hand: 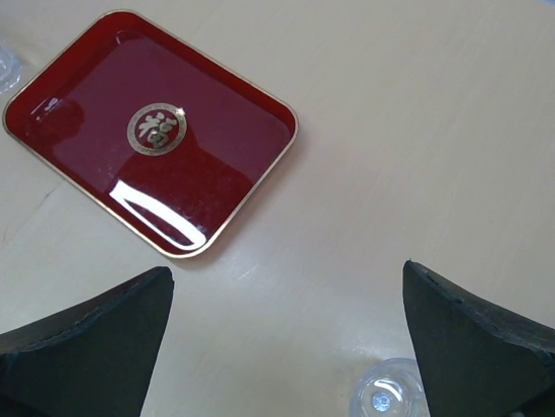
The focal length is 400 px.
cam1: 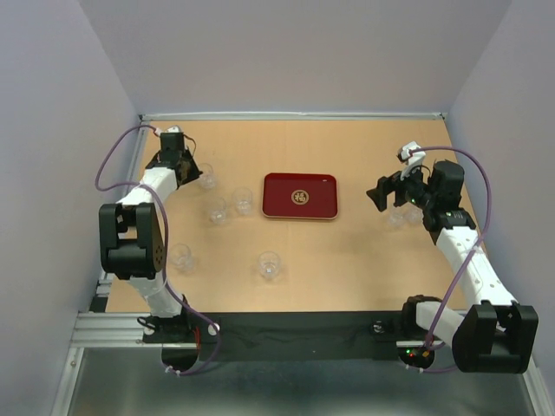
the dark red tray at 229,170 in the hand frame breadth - 169 mm.
